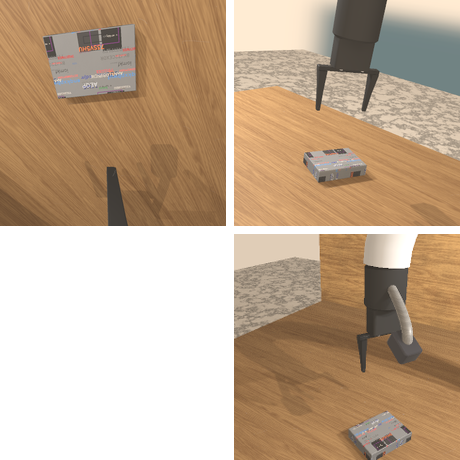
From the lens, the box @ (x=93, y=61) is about 186 mm away.
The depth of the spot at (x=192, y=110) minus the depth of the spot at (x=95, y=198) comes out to -79 mm.
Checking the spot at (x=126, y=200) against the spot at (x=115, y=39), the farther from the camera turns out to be the spot at (x=126, y=200).
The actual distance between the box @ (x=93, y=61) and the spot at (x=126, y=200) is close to 269 mm.
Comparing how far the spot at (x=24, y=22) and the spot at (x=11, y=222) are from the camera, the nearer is the spot at (x=24, y=22).
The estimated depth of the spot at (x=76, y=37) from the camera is 174 mm.
